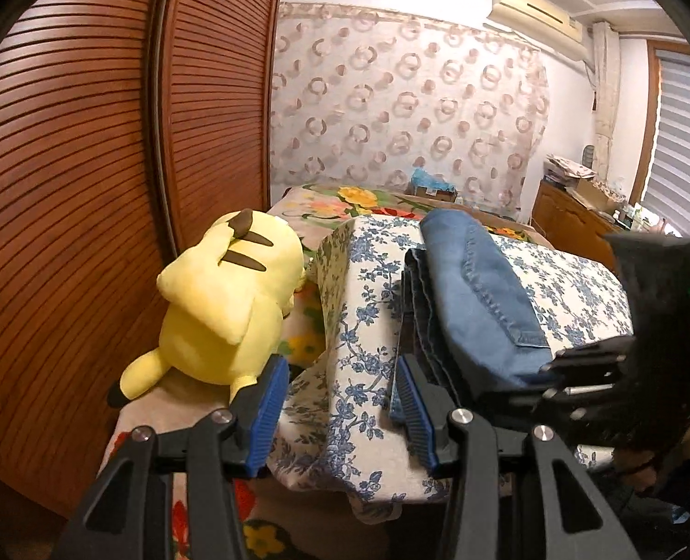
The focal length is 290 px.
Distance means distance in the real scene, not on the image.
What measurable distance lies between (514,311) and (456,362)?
0.260 ft

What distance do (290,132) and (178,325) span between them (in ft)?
6.517

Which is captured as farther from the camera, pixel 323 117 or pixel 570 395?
pixel 323 117

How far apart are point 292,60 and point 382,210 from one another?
1.445m

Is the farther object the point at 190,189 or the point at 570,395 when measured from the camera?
the point at 190,189

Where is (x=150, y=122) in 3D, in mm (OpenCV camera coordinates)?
(-433, -359, 451)

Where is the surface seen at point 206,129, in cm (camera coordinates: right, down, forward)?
(-39.2, -43.3, 65.8)

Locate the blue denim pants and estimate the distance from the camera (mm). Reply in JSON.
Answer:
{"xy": [476, 302], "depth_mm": 238}

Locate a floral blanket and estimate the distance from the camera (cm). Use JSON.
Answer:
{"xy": [346, 200], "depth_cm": 135.8}

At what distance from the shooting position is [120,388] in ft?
1.211

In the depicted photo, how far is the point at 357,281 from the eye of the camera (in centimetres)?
35.9

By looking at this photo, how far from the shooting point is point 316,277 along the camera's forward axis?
712 mm

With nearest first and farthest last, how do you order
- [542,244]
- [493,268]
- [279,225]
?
[493,268] → [279,225] → [542,244]

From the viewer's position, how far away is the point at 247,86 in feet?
2.711

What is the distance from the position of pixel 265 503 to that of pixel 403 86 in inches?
91.35

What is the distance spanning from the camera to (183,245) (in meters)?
0.665

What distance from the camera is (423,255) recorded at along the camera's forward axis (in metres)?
0.337

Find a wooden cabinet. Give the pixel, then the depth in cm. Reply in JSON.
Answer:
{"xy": [573, 214], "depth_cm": 155.6}

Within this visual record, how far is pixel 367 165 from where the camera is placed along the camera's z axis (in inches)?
82.33

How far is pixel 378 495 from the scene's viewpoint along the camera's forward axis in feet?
0.515

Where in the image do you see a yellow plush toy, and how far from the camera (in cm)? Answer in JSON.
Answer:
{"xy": [226, 306], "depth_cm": 40.6}
